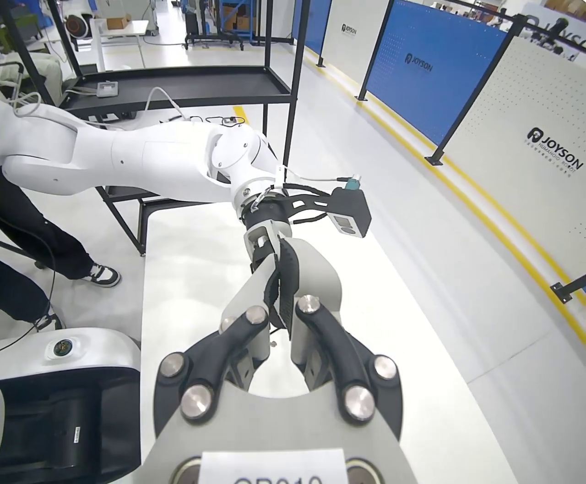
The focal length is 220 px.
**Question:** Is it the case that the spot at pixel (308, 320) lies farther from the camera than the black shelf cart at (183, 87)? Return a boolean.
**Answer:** False

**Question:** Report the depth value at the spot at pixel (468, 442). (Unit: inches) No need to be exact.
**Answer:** Around 14 inches.

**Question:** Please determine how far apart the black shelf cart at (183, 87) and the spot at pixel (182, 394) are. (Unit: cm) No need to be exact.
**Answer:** Around 102 centimeters.

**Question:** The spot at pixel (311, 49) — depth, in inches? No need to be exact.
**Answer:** Around 132 inches.

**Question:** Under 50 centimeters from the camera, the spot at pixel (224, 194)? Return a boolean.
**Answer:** True

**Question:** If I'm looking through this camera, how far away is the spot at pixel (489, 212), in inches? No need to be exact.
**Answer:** Around 64 inches.

